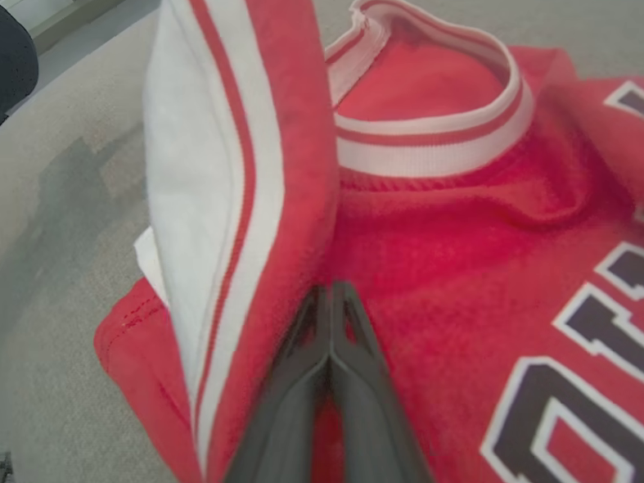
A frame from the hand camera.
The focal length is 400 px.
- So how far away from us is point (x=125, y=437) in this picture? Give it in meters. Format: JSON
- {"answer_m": 0.140}
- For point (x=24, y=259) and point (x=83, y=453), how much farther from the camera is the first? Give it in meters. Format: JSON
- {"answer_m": 0.081}
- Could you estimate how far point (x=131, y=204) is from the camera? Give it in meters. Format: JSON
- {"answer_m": 0.215}
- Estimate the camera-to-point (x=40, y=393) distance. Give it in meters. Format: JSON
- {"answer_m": 0.165}
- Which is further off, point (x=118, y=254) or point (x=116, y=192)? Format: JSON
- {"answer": "point (x=116, y=192)"}
